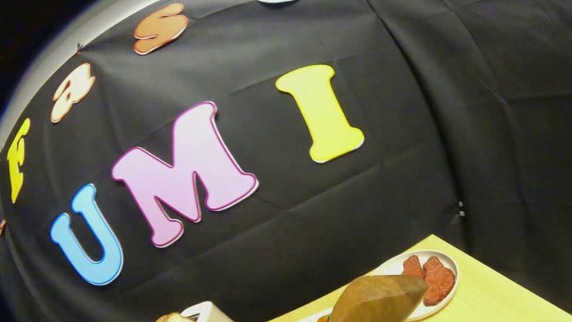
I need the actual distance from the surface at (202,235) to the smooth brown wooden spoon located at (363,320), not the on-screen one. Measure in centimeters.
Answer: About 62.0 centimeters, straight-line.
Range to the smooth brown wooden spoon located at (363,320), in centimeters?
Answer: Approximately 6.3 centimeters.
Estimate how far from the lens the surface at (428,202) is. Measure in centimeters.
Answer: Roughly 69.1 centimeters from the viewpoint.
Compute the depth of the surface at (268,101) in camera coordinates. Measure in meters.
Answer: I'd say 0.662 meters.
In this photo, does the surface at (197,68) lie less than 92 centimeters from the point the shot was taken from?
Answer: Yep.
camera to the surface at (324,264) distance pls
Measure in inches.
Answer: That's 24.9 inches.
